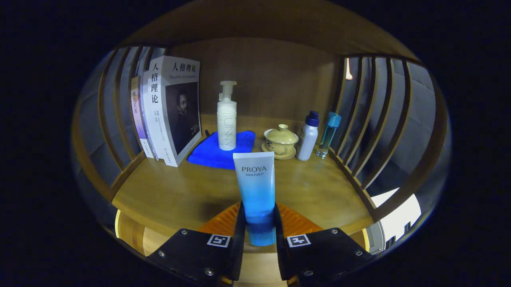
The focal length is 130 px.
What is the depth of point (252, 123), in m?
0.376
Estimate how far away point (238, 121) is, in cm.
36.8
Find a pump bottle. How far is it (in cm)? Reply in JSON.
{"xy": [226, 120], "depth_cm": 25.9}
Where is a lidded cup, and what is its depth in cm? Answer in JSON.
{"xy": [281, 140], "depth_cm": 27.6}
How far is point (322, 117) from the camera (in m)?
0.370
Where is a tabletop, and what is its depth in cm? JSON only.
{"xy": [180, 191], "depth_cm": 19.4}
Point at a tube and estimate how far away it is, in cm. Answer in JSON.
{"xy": [255, 187], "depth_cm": 11.3}
